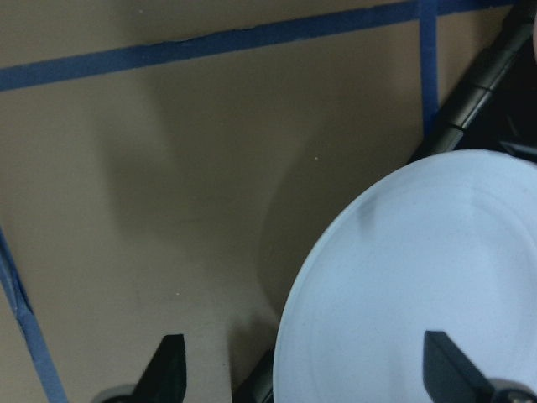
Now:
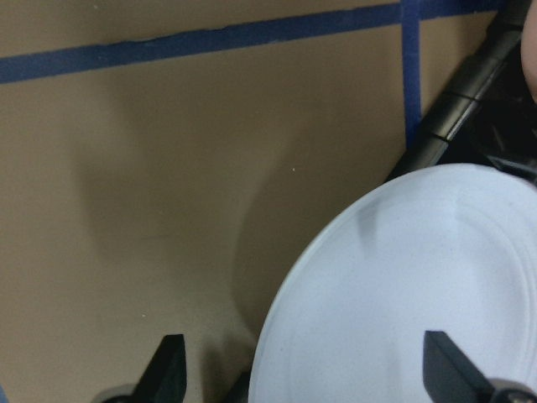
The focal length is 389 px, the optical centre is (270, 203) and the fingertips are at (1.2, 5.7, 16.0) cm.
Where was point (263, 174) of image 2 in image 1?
[288, 162]
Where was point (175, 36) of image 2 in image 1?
[210, 36]
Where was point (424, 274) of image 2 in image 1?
[441, 258]
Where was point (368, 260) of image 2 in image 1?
[383, 246]
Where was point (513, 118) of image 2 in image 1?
[528, 107]
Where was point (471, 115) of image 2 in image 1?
[485, 104]
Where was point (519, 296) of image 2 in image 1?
[534, 284]
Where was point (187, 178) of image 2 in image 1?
[217, 166]
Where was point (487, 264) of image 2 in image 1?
[502, 250]
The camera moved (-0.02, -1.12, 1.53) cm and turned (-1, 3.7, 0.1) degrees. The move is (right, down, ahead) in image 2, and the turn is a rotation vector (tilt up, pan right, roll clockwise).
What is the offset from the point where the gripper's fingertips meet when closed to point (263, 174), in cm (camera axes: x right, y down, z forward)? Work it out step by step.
In image 1: (288, 162)
Lens distortion: small
Corrected for the turn = (288, 162) rotated by (1, -3.7, -0.1) degrees = (263, 155)
Shift in y = 155 − 174 = -19 px
Pixels from centre = 155 − 203 = -48 px
Depth = (focal length × move down − pixels from centre × move ahead) ÷ shift = (389 × (-1.12) − (-48) × 1.53) ÷ (-19) = (-435.68 − (-73.44)) ÷ (-19) = -362.24 ÷ (-19) = 19.1 cm
Right of the camera = (x − centre x) × depth ÷ focal length = (263 − 270) × 19.1 ÷ 389 = -0.3 cm
Down from the camera = (y − centre y) × depth ÷ focal length = (174 − 203) × 19.1 ÷ 389 = -1.4 cm
Offset = (right, down, depth) − fingertips = (-0.3, -1.4, 19.1) − (1.2, 5.7, 16.0) = (-1.5, -7.1, 3.1) cm
If I closed now, would that point be between the fingertips? no
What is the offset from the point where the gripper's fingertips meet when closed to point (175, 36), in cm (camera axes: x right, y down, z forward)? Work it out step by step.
In image 1: (210, 36)
Lens distortion: small
Corrected for the turn = (210, 36) rotated by (1, -3.7, -0.1) degrees = (183, 26)
Shift in y = 26 − 36 = -10 px
Pixels from centre = 26 − 203 = -177 px
Depth = (focal length × move down − pixels from centre × move ahead) ÷ shift = (389 × (-1.12) − (-177) × 1.53) ÷ (-10) = (-435.68 − (-270.81)) ÷ (-10) = -164.87 ÷ (-10) = 16.5 cm
Right of the camera = (x − centre x) × depth ÷ focal length = (175 − 270) × 16.5 ÷ 389 = -4.0 cm
Down from the camera = (y − centre y) × depth ÷ focal length = (36 − 203) × 16.5 ÷ 389 = -7.1 cm
Offset = (right, down, depth) − fingertips = (-4.0, -7.1, 16.5) − (1.2, 5.7, 16.0) = (-5.2, -12.8, 0.5) cm
If I closed now, would that point be between the fingertips? no
